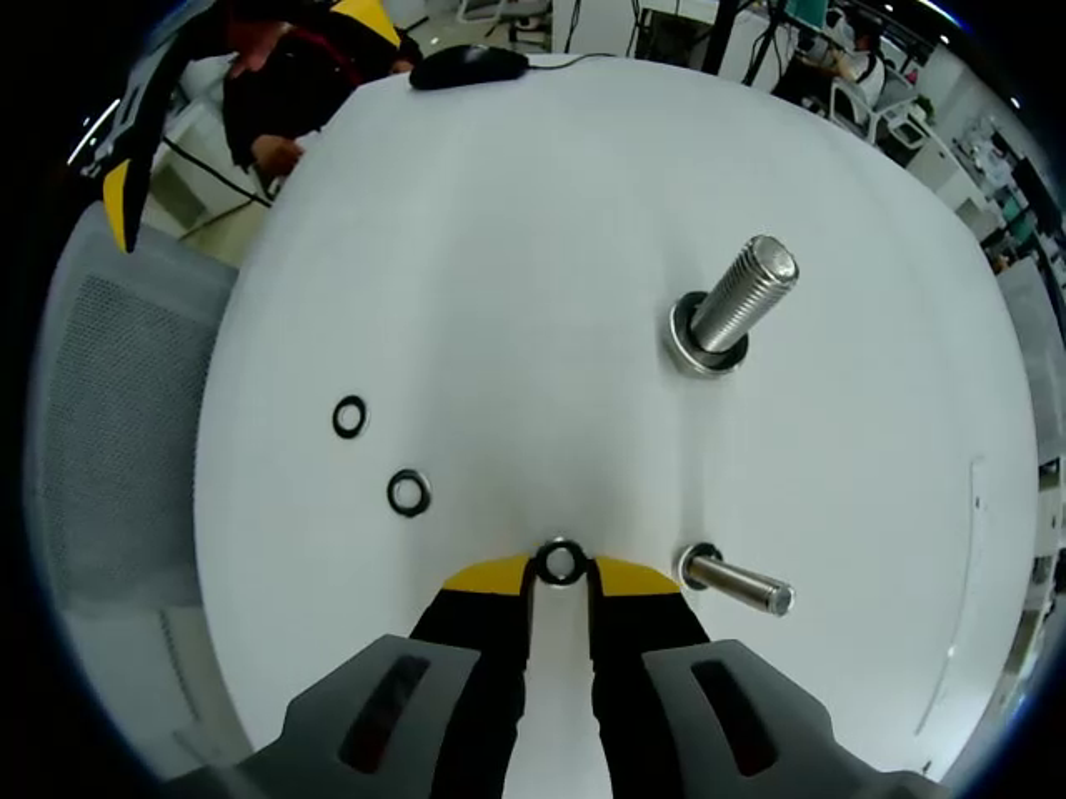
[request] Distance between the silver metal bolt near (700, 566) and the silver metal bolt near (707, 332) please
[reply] 3.2 inches.
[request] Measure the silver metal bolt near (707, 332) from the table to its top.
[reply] 2.6 inches.
